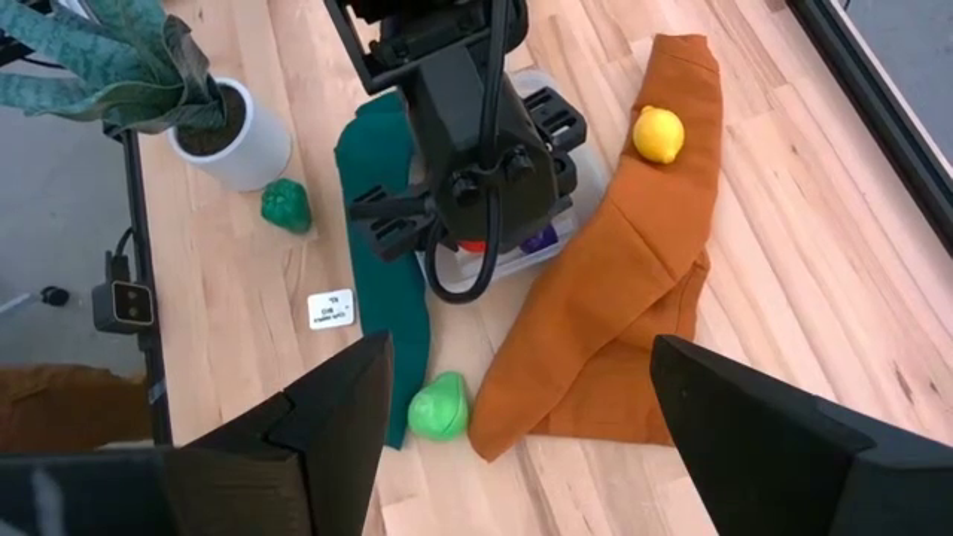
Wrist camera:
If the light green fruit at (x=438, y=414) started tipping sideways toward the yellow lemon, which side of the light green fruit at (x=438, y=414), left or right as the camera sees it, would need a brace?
Right.
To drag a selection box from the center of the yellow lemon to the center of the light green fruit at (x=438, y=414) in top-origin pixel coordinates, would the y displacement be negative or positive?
Positive.
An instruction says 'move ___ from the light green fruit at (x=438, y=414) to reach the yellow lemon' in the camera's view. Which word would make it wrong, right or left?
Left.
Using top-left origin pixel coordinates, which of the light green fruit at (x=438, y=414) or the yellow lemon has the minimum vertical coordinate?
The yellow lemon.
